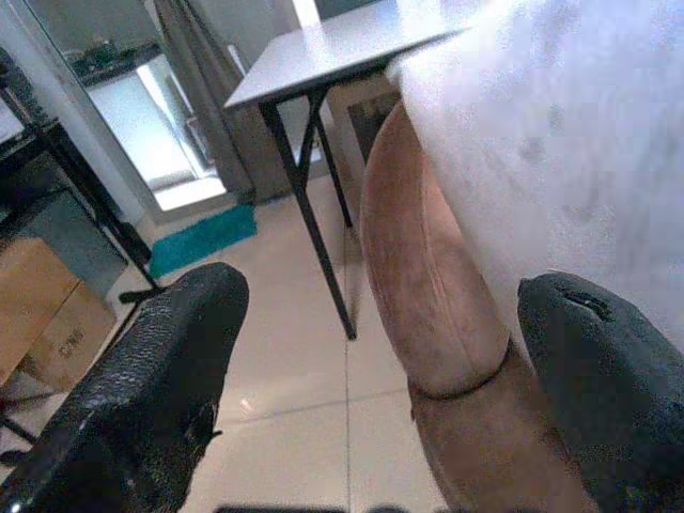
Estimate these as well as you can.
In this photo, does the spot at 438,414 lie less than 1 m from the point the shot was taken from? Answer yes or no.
Yes
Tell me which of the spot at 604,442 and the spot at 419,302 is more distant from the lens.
The spot at 419,302
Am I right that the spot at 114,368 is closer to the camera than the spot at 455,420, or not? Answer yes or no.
Yes
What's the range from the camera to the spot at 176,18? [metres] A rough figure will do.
1.44 m
